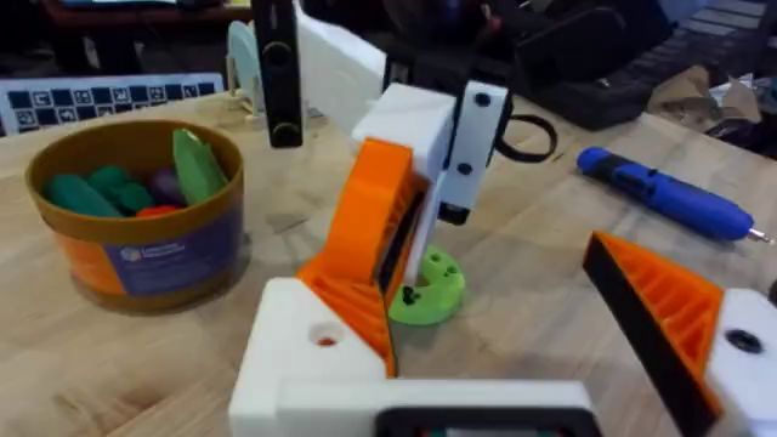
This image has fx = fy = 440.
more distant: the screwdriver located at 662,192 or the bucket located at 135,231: the screwdriver
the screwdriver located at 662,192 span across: 5 centimeters
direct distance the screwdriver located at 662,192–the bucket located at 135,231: 56 centimeters
